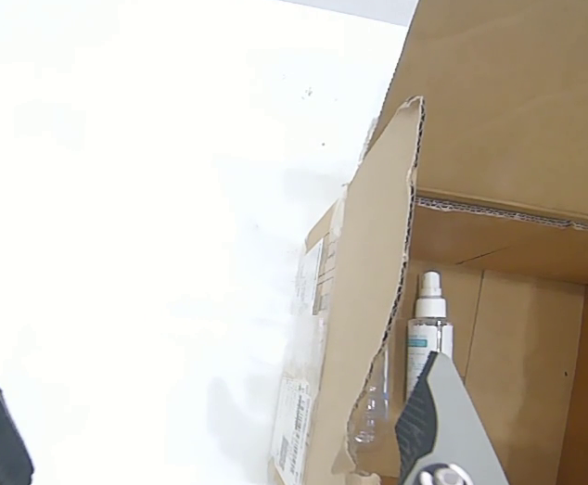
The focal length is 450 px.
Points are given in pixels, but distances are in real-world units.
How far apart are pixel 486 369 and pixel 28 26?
0.590 m

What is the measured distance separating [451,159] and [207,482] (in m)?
0.348

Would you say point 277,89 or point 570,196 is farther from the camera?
point 277,89

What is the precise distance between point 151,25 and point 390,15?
3.060 ft

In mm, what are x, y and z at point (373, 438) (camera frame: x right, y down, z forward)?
(78, 185, 418)

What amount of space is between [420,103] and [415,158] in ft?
0.073

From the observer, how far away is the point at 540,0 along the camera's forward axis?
0.256 metres

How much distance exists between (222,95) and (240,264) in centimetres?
17.5

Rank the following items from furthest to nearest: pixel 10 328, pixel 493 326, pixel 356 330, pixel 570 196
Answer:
1. pixel 493 326
2. pixel 10 328
3. pixel 570 196
4. pixel 356 330

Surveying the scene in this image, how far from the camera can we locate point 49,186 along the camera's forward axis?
43.1 cm

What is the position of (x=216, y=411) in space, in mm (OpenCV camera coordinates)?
(-74, 166, 418)

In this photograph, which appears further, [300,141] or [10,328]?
[300,141]

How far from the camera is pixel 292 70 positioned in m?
0.502

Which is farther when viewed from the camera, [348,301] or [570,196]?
[570,196]

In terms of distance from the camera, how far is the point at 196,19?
0.495m

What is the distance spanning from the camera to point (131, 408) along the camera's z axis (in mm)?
402

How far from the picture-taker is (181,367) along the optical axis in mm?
420

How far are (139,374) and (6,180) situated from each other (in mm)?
242

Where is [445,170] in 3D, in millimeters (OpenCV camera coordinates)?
(94, -44, 314)

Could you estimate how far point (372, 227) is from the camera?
22.2 cm

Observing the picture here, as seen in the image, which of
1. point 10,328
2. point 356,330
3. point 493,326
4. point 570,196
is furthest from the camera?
point 493,326

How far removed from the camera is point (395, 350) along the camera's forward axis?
0.456m

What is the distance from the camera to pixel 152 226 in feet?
1.453
